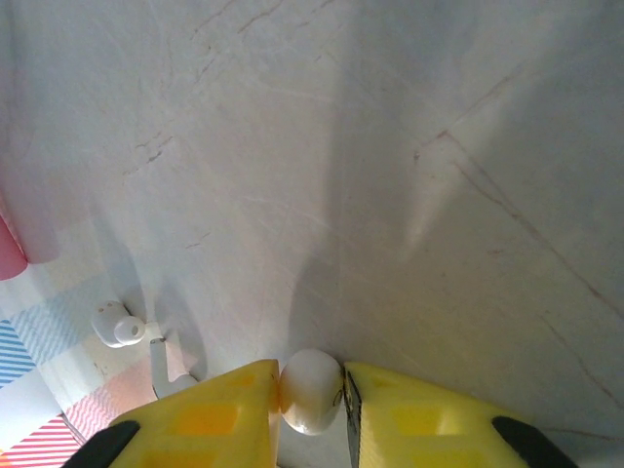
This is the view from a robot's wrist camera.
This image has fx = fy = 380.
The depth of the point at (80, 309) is 231 mm.
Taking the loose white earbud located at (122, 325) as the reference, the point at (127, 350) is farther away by 41 mm.
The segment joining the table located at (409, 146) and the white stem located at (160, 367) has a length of 141 mm.
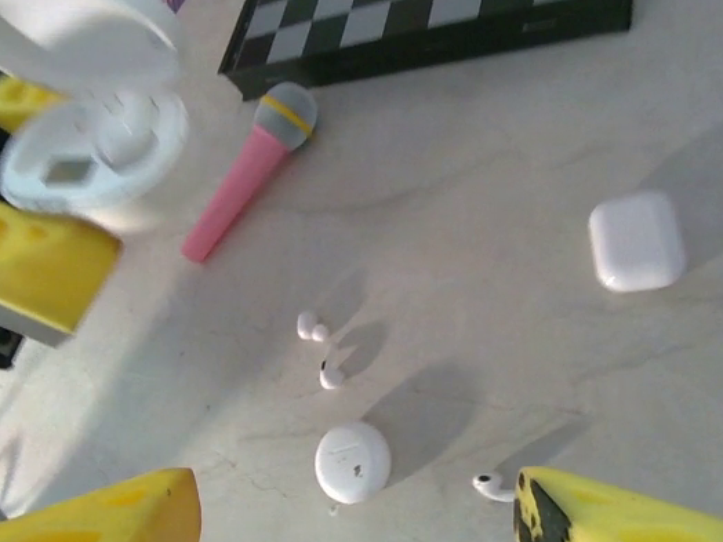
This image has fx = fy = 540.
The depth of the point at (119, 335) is 499 mm.
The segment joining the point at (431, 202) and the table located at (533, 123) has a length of 90 mm.
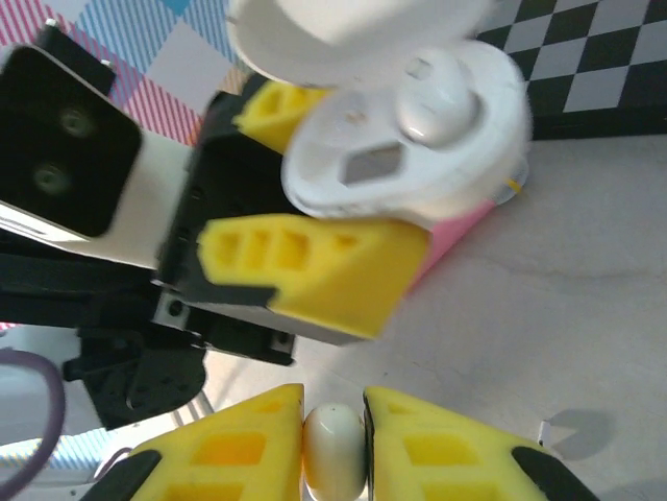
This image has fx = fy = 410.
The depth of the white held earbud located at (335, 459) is 81 mm.
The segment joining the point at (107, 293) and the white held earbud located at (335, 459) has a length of 167 mm.
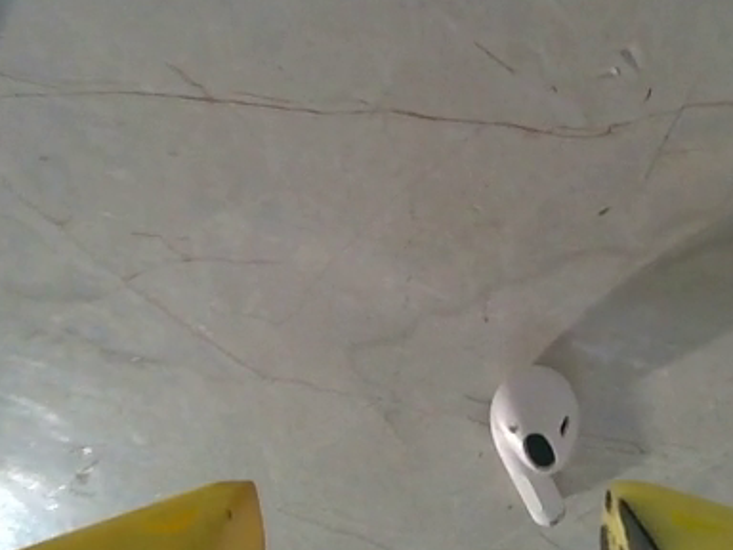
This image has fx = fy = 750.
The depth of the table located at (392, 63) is 106 mm.
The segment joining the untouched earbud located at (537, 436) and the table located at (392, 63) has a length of 58 mm.
